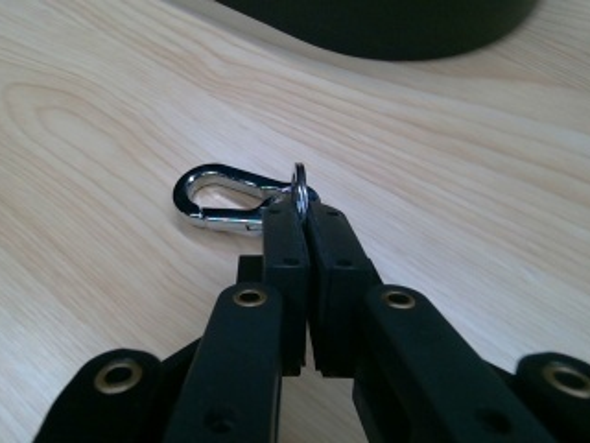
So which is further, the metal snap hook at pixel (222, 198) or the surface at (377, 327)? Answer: The metal snap hook at pixel (222, 198).
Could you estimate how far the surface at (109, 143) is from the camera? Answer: ~14.3 cm.
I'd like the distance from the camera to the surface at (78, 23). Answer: ~17.4 cm.
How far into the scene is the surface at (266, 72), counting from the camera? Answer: ~16.2 cm.
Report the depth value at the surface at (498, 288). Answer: ~12.4 cm.
